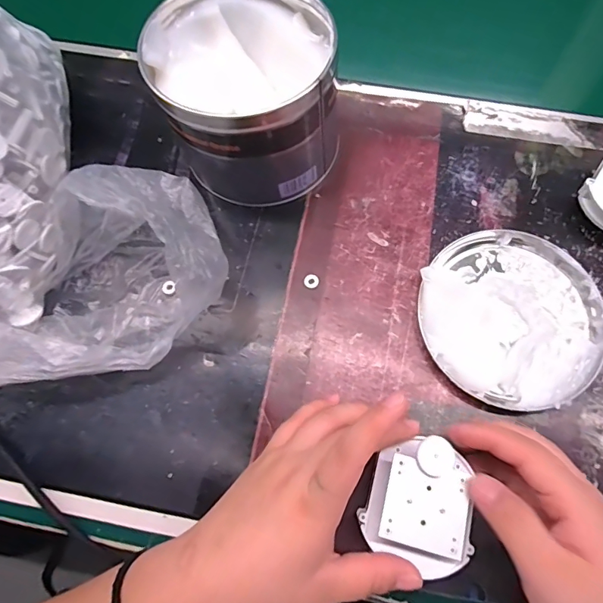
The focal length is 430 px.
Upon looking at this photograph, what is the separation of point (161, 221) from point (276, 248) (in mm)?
105

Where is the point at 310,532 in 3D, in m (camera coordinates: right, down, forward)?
(0.006, 0.111, 0.215)

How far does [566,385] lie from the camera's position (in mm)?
280

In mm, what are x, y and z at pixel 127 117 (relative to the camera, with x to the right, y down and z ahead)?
(-152, -163, 384)

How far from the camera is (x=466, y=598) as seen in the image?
0.253 meters

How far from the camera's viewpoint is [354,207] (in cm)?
33.9

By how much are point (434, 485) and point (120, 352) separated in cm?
21.6

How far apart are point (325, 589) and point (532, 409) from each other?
0.163m

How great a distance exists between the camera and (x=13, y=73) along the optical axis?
0.280 m

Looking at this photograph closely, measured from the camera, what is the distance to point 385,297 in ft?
1.033

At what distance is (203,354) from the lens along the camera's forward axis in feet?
1.027

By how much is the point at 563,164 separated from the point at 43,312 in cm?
42.1

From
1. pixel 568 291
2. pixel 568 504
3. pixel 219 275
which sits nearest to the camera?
pixel 568 504

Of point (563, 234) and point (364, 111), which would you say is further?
point (364, 111)

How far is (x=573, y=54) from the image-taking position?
2.423 ft

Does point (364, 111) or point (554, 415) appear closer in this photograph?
point (554, 415)

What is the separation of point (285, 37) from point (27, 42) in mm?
182

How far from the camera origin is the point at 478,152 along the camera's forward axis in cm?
34.8

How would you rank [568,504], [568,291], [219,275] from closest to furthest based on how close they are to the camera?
[568,504], [219,275], [568,291]

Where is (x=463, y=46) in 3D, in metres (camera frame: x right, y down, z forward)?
(0.312, -0.492, 0.776)

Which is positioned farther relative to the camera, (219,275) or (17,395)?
(17,395)

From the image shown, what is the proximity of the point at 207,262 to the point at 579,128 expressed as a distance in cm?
33.8

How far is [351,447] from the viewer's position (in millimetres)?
210
